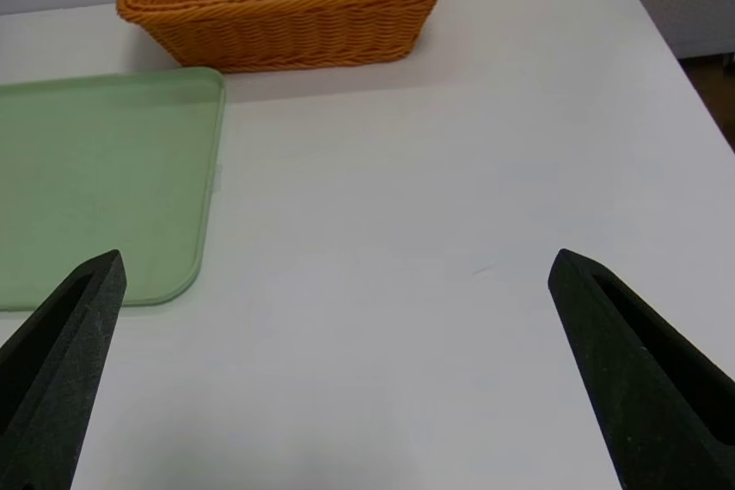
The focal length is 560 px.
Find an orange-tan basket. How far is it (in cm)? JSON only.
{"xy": [349, 21], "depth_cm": 47.3}
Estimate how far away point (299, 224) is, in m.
0.42
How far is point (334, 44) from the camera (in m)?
0.50
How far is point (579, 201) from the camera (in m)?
0.41
